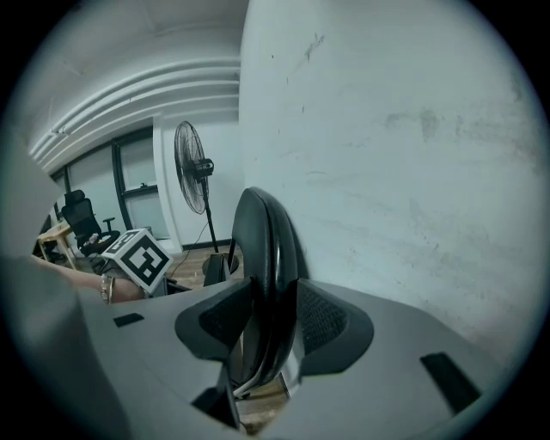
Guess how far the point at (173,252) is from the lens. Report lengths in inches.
59.2 in
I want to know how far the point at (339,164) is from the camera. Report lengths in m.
0.067 m
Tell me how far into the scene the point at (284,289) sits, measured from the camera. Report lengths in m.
0.101 m
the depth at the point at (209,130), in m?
1.231 m
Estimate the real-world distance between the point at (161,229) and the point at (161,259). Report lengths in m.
2.156 m
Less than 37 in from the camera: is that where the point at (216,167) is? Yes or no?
No
